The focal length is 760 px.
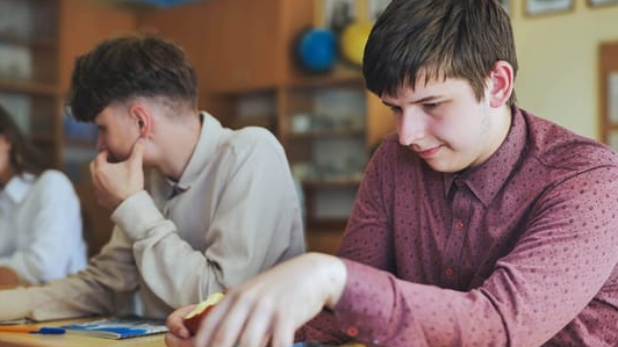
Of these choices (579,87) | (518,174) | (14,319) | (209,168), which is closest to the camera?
(518,174)

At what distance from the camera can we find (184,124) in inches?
66.4

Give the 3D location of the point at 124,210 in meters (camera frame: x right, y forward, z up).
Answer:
(-0.35, 1.44, -0.07)

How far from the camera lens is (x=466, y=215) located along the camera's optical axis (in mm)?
1181

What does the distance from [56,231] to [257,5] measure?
339 centimetres

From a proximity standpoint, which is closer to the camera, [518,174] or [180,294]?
[518,174]

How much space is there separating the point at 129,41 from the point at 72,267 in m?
1.31

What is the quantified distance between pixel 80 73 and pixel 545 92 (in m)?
3.48

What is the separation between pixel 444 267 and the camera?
3.92ft

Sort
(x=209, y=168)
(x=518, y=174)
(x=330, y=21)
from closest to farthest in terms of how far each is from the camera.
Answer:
(x=518, y=174)
(x=209, y=168)
(x=330, y=21)

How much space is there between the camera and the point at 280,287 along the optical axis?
2.25ft

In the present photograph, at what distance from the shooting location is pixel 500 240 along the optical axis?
1.13 m

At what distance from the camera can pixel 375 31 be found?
3.63 feet

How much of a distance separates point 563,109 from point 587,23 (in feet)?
1.69

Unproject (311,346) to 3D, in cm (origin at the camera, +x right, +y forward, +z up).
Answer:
(0, 73, -16)

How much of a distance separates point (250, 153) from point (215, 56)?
14.8 feet

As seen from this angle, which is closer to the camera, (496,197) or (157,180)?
(496,197)

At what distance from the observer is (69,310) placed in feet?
4.91

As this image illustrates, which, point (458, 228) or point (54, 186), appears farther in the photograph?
point (54, 186)

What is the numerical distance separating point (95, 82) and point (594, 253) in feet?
3.65

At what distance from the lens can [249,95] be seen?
6.08m

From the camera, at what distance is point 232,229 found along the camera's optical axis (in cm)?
145

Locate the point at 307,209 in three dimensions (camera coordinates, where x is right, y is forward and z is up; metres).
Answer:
(-0.01, 5.60, -0.26)
